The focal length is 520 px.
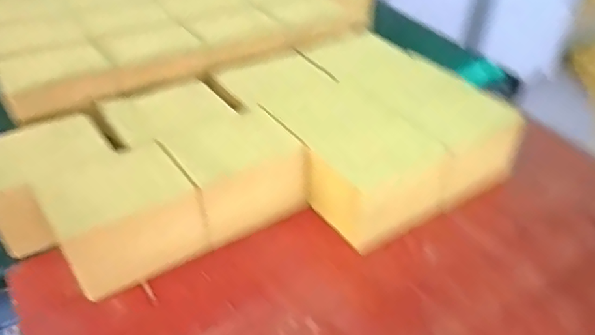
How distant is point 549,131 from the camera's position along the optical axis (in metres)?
0.901

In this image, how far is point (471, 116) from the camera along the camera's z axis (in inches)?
32.29

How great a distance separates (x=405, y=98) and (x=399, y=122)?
3.98 inches

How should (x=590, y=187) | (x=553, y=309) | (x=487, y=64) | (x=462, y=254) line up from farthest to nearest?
(x=487, y=64)
(x=590, y=187)
(x=462, y=254)
(x=553, y=309)

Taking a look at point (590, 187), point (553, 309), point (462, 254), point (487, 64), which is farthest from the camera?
point (487, 64)

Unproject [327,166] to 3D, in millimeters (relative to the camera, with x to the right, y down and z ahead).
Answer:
(41, -1, 711)

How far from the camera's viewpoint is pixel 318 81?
82.7cm

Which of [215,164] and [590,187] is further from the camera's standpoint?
[590,187]

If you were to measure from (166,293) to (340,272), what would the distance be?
21.6 cm

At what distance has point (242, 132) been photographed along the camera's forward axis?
74.6cm

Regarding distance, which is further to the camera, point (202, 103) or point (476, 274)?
point (202, 103)

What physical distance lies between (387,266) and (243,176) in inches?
8.92

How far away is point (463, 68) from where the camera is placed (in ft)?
4.427

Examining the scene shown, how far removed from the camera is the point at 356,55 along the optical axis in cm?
90.5

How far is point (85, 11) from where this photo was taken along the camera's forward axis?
3.142ft

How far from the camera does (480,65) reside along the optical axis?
133.1 centimetres

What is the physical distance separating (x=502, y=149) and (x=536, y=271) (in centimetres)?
20.5

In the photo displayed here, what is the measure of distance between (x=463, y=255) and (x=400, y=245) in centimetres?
8.5

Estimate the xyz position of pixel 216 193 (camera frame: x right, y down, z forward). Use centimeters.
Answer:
(-10.9, 3.5, 69.6)

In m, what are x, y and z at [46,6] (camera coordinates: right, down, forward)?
(-0.474, -0.304, 0.980)

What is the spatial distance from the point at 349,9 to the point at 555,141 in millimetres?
567

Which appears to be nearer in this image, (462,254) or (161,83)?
(462,254)

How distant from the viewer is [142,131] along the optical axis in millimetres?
711
